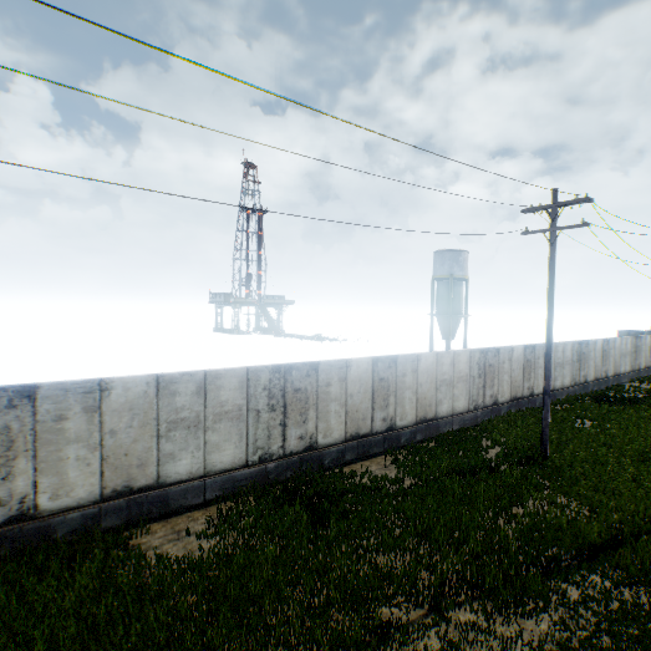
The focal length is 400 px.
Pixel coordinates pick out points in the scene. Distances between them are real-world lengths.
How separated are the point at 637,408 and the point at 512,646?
21.0m

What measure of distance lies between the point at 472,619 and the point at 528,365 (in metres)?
16.9

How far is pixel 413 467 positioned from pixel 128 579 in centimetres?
849

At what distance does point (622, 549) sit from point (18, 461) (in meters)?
13.1

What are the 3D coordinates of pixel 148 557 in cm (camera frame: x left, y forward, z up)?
(363, 859, -484)

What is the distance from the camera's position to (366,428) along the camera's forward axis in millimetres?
14601

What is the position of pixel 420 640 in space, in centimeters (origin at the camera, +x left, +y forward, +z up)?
(-162, 665, -534)

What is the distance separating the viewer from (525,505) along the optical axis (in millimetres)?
10853

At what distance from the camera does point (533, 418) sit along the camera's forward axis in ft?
61.7

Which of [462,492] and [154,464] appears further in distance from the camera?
[462,492]

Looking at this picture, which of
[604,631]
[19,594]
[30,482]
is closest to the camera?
[604,631]

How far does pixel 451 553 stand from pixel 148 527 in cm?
707

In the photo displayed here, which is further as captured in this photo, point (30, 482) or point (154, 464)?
point (154, 464)

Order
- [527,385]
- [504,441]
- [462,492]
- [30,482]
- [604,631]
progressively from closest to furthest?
[604,631], [30,482], [462,492], [504,441], [527,385]

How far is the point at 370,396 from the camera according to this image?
14640mm

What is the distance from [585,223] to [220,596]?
47.2 ft

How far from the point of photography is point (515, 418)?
19025mm

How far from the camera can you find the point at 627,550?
811cm

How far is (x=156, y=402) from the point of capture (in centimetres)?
1046

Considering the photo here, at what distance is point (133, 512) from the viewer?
1024 centimetres

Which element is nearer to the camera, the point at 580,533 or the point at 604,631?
the point at 604,631

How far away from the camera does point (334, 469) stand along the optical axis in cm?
1270

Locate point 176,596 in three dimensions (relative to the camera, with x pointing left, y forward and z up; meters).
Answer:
(2.82, 7.86, -5.21)
